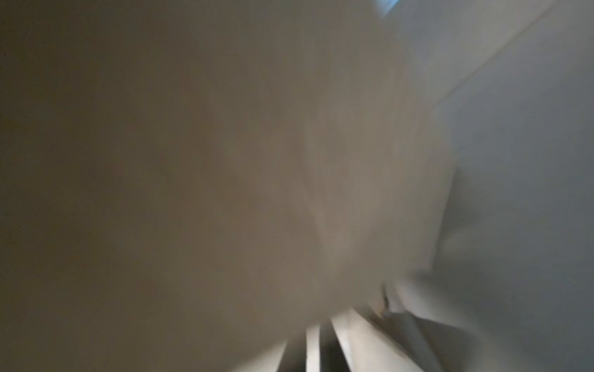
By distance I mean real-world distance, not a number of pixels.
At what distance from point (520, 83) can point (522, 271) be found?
0.07 meters

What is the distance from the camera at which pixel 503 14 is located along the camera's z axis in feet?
0.33

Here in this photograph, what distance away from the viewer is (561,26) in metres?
0.09

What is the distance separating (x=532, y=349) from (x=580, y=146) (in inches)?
2.93

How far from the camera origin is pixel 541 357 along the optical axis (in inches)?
3.27

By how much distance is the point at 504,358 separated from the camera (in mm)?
89

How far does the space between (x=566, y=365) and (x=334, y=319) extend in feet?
0.28

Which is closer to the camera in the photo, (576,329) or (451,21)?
(576,329)

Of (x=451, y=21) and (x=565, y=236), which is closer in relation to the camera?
(x=565, y=236)

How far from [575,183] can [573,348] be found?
5.6 cm

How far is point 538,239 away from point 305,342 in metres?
0.10

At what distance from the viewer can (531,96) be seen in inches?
3.69

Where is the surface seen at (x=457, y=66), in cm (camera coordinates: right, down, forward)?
(7.5, -5.2, 10.9)

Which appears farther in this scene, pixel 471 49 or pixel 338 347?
pixel 471 49

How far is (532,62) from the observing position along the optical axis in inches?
3.74

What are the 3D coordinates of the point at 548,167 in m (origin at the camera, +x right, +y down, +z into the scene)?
(0.099, -0.007, 0.088)

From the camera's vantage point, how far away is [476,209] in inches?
3.97

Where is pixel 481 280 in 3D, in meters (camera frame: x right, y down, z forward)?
(0.080, 0.038, 0.097)

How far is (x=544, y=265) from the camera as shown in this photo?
0.09 m

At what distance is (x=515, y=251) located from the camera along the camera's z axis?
91mm

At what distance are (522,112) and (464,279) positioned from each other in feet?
0.23
